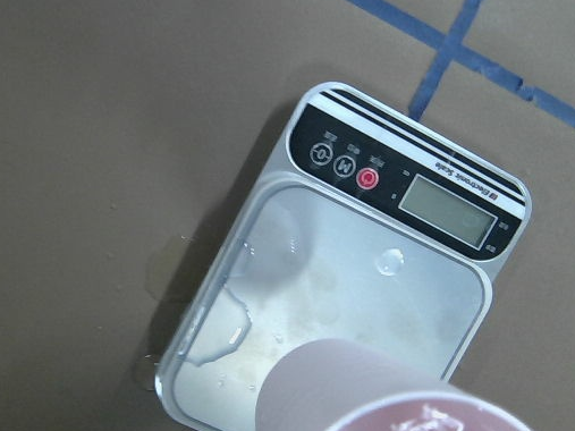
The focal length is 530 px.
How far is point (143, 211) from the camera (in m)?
0.303
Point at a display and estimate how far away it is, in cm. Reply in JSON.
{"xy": [448, 212], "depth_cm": 29.3}
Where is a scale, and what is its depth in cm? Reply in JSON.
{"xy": [352, 303], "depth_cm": 28.3}
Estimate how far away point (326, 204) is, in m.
0.276
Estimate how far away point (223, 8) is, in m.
0.290
